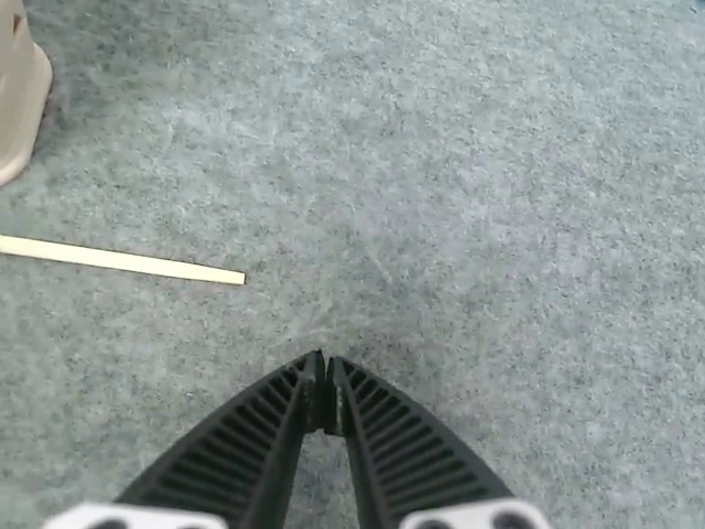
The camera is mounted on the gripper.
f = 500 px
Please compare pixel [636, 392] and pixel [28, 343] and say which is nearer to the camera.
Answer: pixel [28, 343]
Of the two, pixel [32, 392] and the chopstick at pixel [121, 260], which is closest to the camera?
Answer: pixel [32, 392]
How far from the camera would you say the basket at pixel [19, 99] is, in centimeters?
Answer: 18.1
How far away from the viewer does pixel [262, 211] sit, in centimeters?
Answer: 19.9
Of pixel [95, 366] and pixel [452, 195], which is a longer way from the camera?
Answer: pixel [452, 195]
